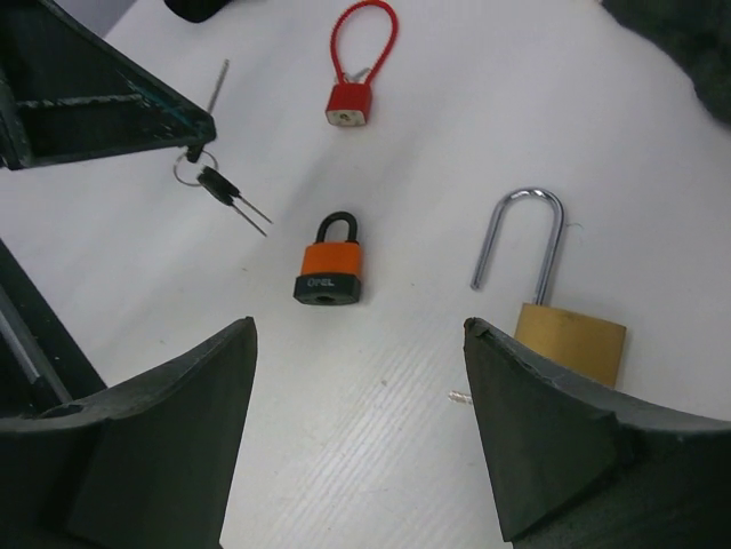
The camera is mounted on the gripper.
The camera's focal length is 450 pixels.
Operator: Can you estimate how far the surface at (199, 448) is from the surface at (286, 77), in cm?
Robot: 39.8 cm
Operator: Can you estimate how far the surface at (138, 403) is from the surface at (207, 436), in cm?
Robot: 2.6 cm
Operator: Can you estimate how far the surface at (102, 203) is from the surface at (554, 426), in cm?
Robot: 48.6 cm
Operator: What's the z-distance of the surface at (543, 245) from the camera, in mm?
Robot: 288 mm
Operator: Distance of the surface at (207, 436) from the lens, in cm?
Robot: 10.0 cm
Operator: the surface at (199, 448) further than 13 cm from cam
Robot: No
